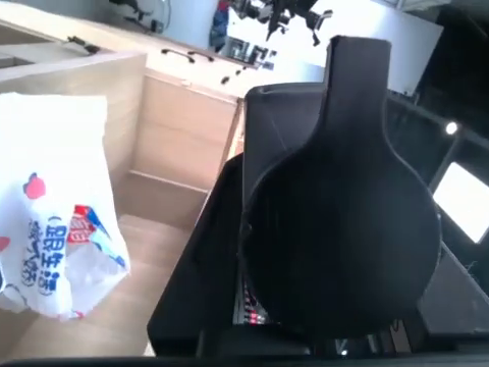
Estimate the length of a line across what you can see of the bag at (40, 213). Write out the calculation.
True size ≈ 28.6 cm
Endpoints: (23, 95), (55, 317)
Size in the image = sqrt((55 - 23)^2 + (317 - 95)^2) = 224 px
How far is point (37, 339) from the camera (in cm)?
59.6
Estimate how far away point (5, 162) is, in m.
0.356
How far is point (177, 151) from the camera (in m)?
0.937
